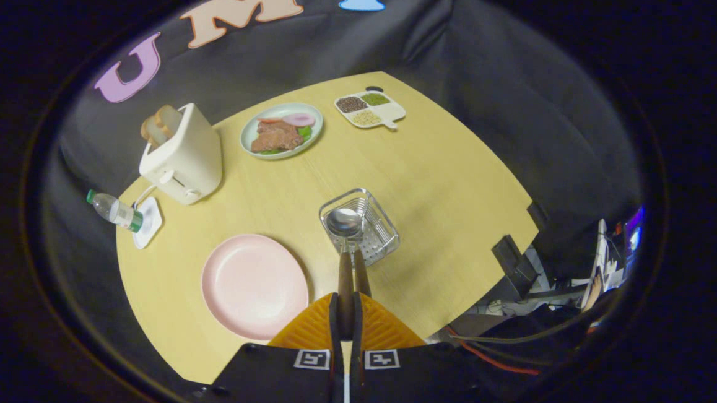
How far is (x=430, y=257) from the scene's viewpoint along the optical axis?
332 mm

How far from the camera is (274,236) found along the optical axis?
13.22 inches

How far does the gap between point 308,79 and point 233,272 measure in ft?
2.378

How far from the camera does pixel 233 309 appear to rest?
255 millimetres

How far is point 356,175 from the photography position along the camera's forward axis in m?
0.408

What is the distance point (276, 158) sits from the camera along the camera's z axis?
1.309 ft

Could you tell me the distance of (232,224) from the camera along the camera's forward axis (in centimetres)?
33.9

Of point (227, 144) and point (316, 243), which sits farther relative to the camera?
point (227, 144)

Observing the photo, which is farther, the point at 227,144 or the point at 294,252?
the point at 227,144

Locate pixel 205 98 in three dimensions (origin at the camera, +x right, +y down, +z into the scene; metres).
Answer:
(-0.480, -0.399, 0.427)

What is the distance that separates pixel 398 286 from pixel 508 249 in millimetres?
257

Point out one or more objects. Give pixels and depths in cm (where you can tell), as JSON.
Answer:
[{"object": "cream toaster", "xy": [184, 156], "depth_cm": 24.6}, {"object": "wire holder", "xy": [361, 225]}, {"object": "tabletop", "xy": [443, 189], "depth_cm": 40.2}, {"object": "fork", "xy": [360, 276]}, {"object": "bottle", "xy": [114, 210]}, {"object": "white coaster", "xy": [149, 223]}]

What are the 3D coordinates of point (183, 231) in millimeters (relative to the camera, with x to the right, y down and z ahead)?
(-381, 65, 316)

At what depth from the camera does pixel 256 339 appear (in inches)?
8.76

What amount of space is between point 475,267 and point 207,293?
49.7cm

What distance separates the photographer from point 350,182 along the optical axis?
0.399 m

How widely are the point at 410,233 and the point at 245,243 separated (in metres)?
0.295
